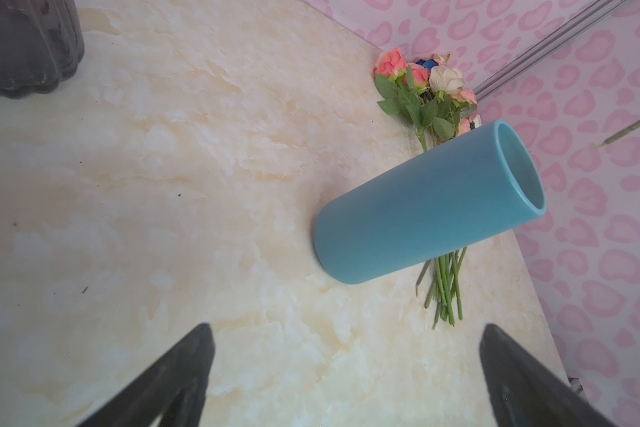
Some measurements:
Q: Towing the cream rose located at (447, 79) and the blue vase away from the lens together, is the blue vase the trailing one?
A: yes
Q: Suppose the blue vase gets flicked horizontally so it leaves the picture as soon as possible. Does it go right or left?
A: right
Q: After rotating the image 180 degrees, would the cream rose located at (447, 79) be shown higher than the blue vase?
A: no
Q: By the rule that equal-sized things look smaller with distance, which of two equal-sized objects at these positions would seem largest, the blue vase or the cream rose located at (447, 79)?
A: the blue vase
